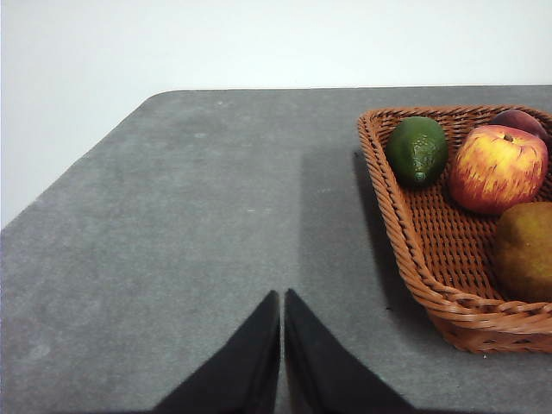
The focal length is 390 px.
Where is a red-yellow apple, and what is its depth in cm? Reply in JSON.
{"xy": [498, 167], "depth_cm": 30.0}
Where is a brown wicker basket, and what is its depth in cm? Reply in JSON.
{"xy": [442, 241], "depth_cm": 31.1}
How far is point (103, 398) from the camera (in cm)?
21.9
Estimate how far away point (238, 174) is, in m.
0.44
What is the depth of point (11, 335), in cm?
25.8
